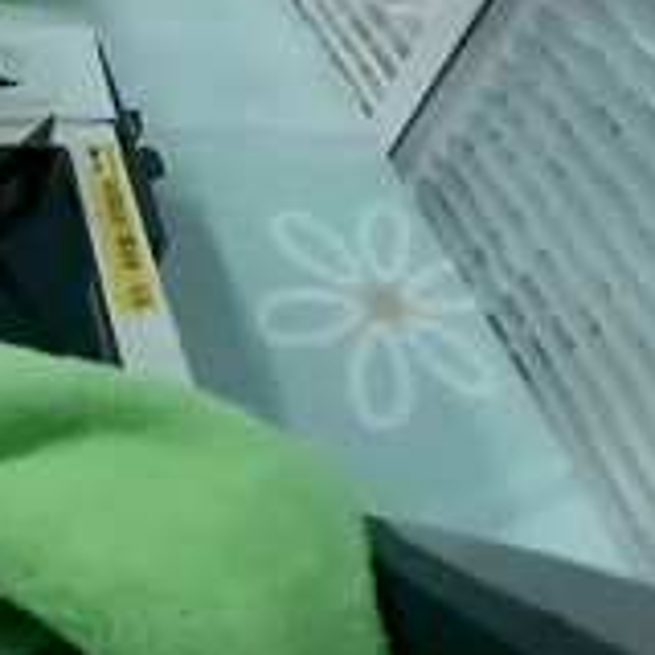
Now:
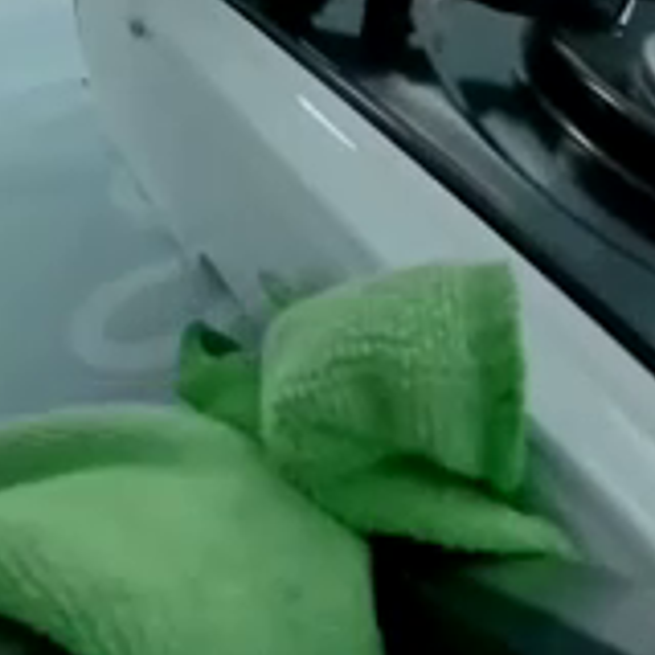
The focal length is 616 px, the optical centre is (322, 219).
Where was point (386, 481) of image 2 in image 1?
moved
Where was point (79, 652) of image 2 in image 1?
on the gripper
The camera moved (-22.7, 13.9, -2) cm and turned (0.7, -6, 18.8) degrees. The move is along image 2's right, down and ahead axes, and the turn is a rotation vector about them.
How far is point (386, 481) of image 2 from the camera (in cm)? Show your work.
Same point in image 1: it moved, so can't triangulate
Depth by eye ~ 8.9 cm
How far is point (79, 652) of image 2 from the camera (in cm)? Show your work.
Same point in image 1: it moves with the camera, so can't triangulate
Depth by eye ~ 6.4 cm
